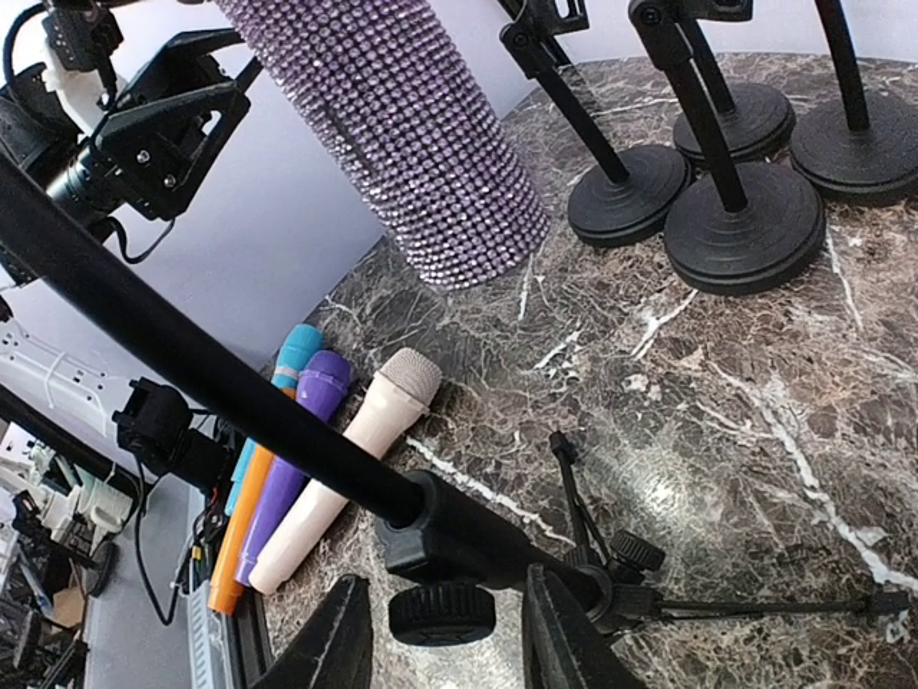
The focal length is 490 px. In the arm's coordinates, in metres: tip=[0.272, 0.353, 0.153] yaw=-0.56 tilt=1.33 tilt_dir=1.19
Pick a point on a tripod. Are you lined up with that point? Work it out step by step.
Tripod: pixel (448, 544)
Spot straight below the gripper: (447, 595)
Error right in the image ≈ 0.006 m
Error up in the image ≈ 0.007 m
Image right, in the arm's axes = (cos(yaw), sin(yaw)) = (cos(-0.56), sin(-0.56)) = (0.847, -0.531)
Image up, in the arm's axes = (-sin(yaw), cos(yaw)) = (0.531, 0.847)
Move = error right * image right + error up * image up = 0.006 * (0.847, -0.531) + 0.007 * (0.531, 0.847) = (0.009, 0.003) m
New position = tip + move = (0.272, 0.353) + (0.009, 0.003) = (0.281, 0.356) m
Distance to move = sqrt(0.009^2 + 0.003^2) = 0.009 m
Lined up (within 0.02 m)? 0.009 < 0.02, so yes
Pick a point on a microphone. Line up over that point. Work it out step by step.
Microphone: pixel (406, 383)
Spot straight below the gripper: (447, 595)
Error right in the image ≈ -0.116 m
Error up in the image ≈ 0.206 m
Image right, in the arm's axes = (cos(yaw), sin(yaw)) = (cos(-0.56), sin(-0.56)) = (0.847, -0.531)
Image up, in the arm's axes = (-sin(yaw), cos(yaw)) = (0.531, 0.847)
Move = error right * image right + error up * image up = -0.116 * (0.847, -0.531) + 0.206 * (0.531, 0.847) = (0.011, 0.236) m
New position = tip + move = (0.272, 0.353) + (0.011, 0.236) = (0.283, 0.589) m
Distance to move = sqrt(0.011^2 + 0.236^2) = 0.236 m
Lined up to begin with (within 0.02 m)? 0.236 >= 0.02, so no
